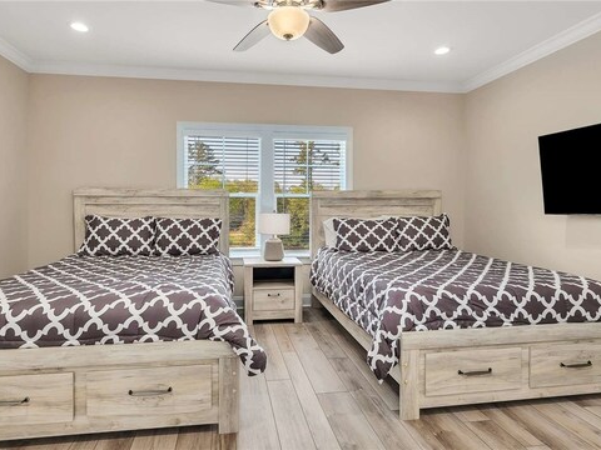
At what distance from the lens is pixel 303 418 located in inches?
82.9

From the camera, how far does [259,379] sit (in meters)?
2.55

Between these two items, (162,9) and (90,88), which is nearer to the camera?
(162,9)

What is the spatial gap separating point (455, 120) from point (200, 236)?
10.2ft

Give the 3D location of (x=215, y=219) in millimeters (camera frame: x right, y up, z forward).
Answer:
(-852, 57, 3898)

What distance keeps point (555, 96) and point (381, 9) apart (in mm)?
1706

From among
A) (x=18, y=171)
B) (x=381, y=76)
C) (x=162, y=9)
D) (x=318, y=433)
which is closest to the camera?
(x=318, y=433)

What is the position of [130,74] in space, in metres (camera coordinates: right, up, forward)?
(-1.68, 1.49, 3.79)

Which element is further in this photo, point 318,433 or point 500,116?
point 500,116

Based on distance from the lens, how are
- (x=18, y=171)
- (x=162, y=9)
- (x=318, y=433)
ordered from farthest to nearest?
(x=18, y=171)
(x=162, y=9)
(x=318, y=433)

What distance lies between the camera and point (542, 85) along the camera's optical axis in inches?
137

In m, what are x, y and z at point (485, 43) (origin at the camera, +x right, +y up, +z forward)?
(1.53, 1.52, 3.39)

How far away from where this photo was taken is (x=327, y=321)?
150 inches

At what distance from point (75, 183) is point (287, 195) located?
2143 mm

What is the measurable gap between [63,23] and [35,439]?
9.11 ft

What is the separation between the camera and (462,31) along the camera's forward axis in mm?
3150

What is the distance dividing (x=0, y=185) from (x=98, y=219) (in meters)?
0.84

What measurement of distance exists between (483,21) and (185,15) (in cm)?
217

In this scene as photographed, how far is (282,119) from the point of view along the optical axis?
418 centimetres

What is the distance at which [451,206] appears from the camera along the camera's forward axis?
460 cm

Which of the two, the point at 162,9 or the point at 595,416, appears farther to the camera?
the point at 162,9

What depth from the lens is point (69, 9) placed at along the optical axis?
2628 mm

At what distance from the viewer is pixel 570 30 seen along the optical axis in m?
3.15
